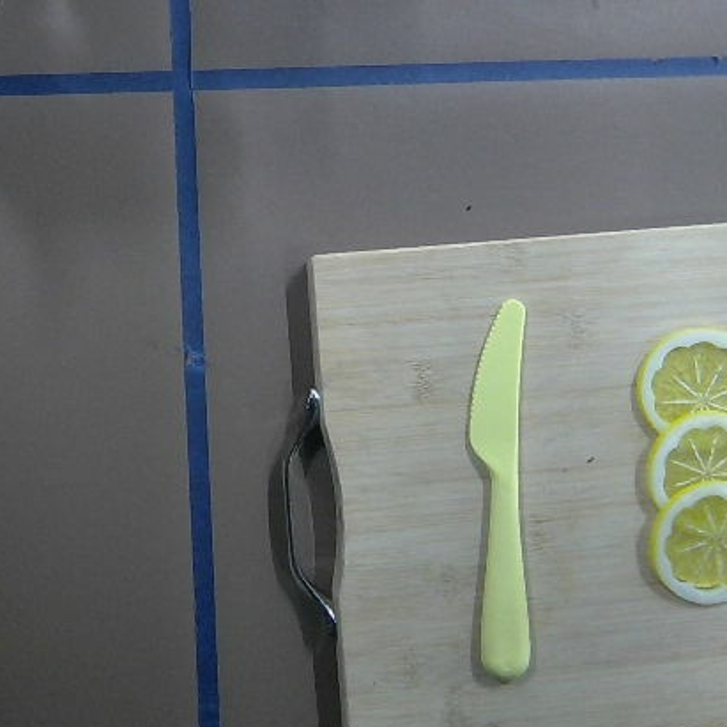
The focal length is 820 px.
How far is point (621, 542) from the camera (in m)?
0.38
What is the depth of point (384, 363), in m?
0.38
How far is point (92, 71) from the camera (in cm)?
39.1
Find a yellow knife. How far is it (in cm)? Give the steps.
Position in the image: (505, 628)
Edge pixels: (496, 317), (502, 678)
Size in pixels = √((502 - 496)² + (678 - 317)²) = 361 px
True size ≈ 16.4 cm
Depth = focal length · true size / size in pixels = 820 · 16.4 / 361 = 37.3 cm
